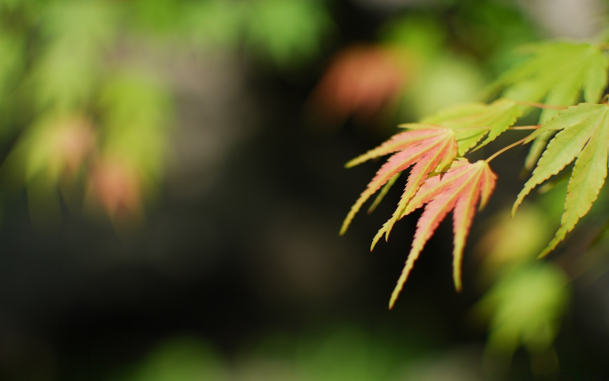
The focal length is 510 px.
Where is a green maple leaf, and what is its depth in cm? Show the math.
Location: (473, 121)
Edges: (400, 125), (520, 114)
Size in the image = sqrt((520 - 400)**2 + (125 - 114)**2) = 121 px
Real size ~ 3.5 cm
Depth = focal length * real size / size in the image = 510 * 3.5 / 121 = 14.8 cm
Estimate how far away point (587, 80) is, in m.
0.158
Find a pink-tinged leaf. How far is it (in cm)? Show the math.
Location: (441, 204)
Edges: (389, 308), (481, 160)
Size in the image = sqrt((481 - 389)**2 + (308 - 160)**2) = 174 px
Real size ~ 4.5 cm
Depth = focal length * real size / size in the image = 510 * 4.5 / 174 = 13.2 cm
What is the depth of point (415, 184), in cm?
12.3
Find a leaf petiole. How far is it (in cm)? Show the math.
Location: (540, 105)
Edges: (514, 102), (566, 108)
Size in the image = sqrt((566 - 514)**2 + (108 - 102)**2) = 52 px
Real size ~ 1.5 cm
Depth = focal length * real size / size in the image = 510 * 1.5 / 52 = 14.7 cm
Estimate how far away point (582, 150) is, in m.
0.125
